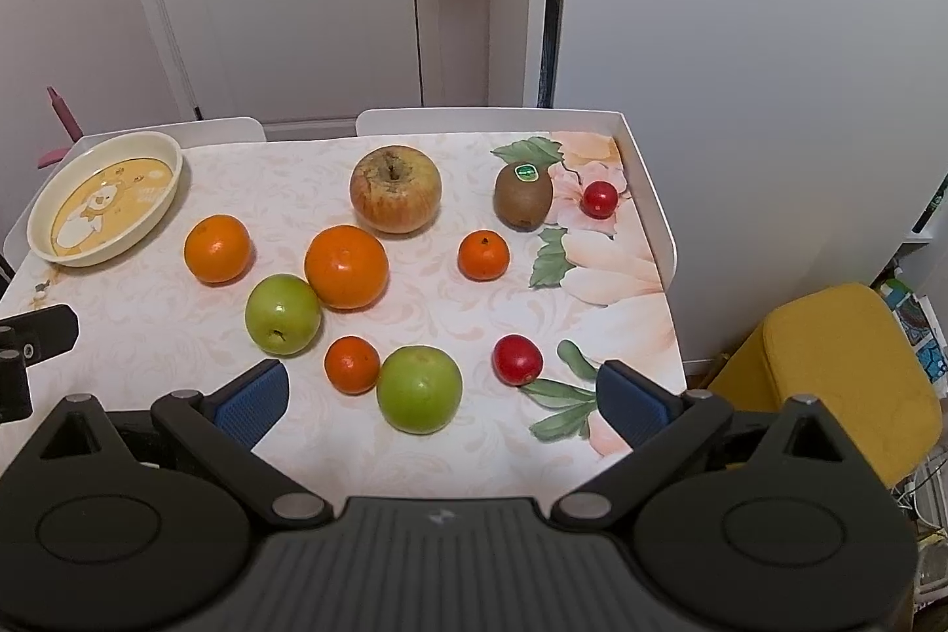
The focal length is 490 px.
Operator: Which is at a greater distance from the camera, the round white bowl or the kiwi?
Robot: The round white bowl, I'd say.
Operator: Does the kiwi measure less than 8 cm from side to side? Return a boolean.
Robot: True
Operator: Estimate the distance that separates the round white bowl seen at (132, 146) and the kiwi seen at (522, 202). I need it in cm.
Robot: Just about 45.0 cm.
